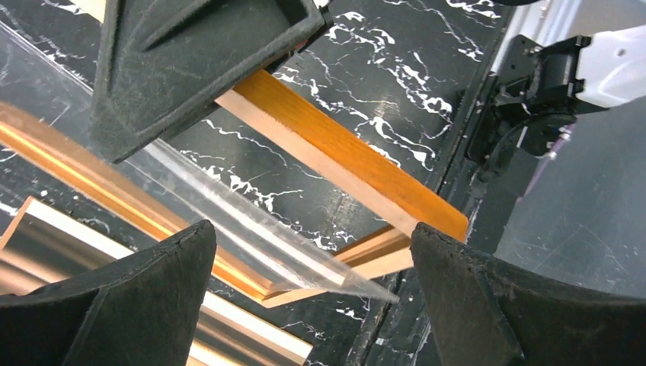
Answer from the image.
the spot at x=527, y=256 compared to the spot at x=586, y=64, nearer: the spot at x=586, y=64
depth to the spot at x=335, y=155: 14.8 centimeters
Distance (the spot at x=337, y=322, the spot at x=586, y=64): 41.9 centimeters
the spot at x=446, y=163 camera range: 47.4 centimeters
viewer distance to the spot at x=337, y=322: 45.8 centimeters
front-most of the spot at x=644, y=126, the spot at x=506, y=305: the spot at x=506, y=305
